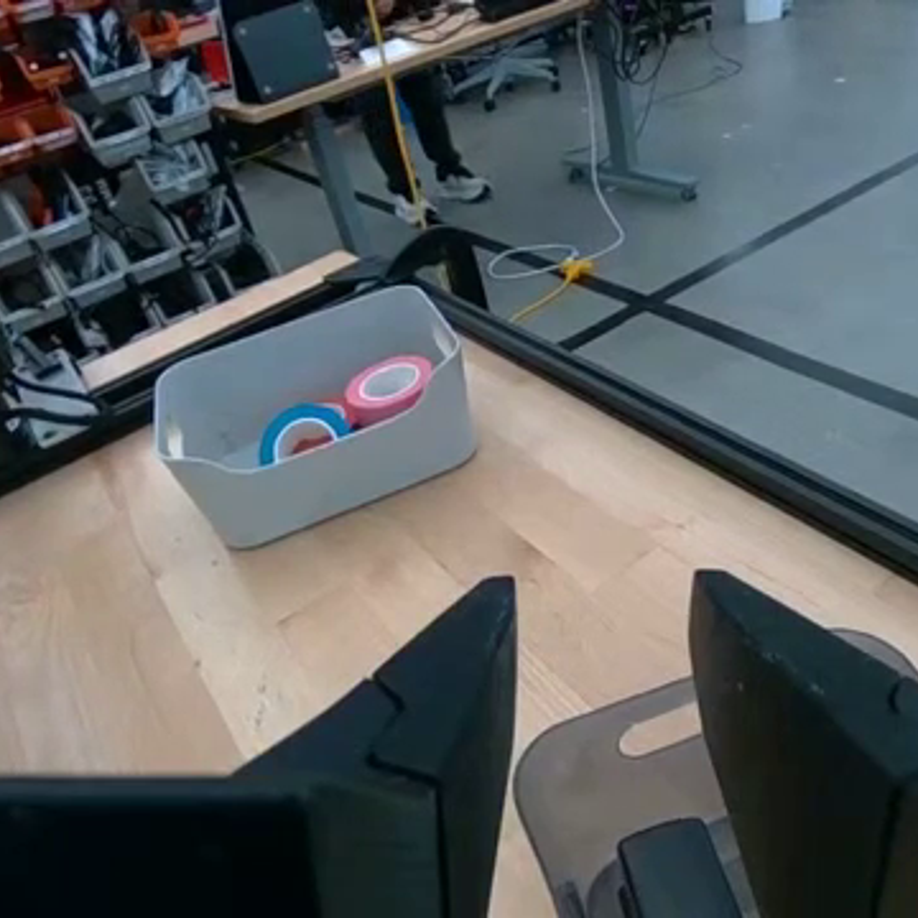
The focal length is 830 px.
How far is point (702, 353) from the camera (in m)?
2.215
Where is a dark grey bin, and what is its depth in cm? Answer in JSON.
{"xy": [582, 776], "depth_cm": 28.4}
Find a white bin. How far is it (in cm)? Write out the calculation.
Location: (317, 460)
Endpoints: (173, 471), (463, 365)
Size in pixels = √((463 − 173)² + (471 − 365)²) = 309 px
Physical size ≈ 18.2 cm
Depth = focal length × physical size / size in pixels = 830 × 18.2 / 309 = 48.9 cm
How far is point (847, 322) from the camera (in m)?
2.179
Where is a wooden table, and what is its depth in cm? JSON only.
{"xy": [11, 641], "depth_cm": 50.6}
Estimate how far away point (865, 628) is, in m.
0.383
